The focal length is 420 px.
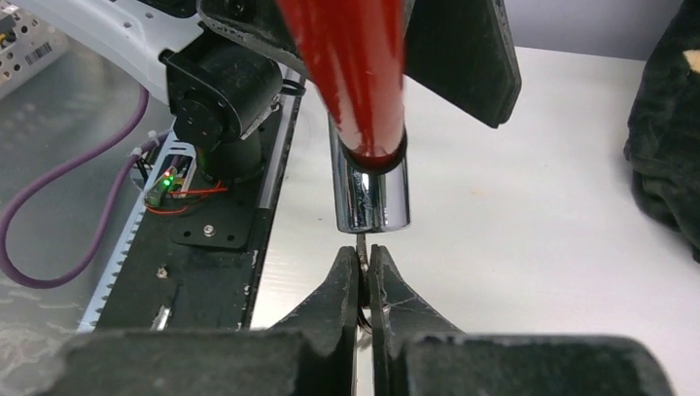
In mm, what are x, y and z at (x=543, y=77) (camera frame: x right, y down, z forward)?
(270, -167, 571)

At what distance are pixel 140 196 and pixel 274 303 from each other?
0.18m

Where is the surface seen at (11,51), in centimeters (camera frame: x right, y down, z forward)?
(-36.9, -16.0, 47.8)

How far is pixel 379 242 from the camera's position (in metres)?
0.41

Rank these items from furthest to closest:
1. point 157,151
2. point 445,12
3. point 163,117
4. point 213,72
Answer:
1. point 163,117
2. point 157,151
3. point 213,72
4. point 445,12

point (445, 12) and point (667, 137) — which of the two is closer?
point (445, 12)

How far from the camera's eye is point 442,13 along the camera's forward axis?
133 mm

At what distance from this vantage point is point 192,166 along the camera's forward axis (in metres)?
0.44

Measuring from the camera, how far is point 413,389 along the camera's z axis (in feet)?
0.10

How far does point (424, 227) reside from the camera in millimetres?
418

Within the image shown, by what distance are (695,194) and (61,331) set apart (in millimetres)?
567

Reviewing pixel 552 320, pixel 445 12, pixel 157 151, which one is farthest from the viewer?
pixel 157 151

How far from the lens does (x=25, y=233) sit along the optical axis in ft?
1.29

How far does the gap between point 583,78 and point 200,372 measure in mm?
662

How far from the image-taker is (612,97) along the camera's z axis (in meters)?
0.55

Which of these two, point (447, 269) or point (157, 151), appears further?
point (157, 151)

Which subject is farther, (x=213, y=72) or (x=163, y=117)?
(x=163, y=117)

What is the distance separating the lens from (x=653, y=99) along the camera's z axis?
1.402 ft

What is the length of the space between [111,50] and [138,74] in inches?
1.04

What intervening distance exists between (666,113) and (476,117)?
1.400 ft

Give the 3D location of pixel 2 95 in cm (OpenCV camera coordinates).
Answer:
(-38.8, -11.4, 48.9)

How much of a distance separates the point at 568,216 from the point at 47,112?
1.913ft

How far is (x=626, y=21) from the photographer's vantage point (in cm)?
59.5
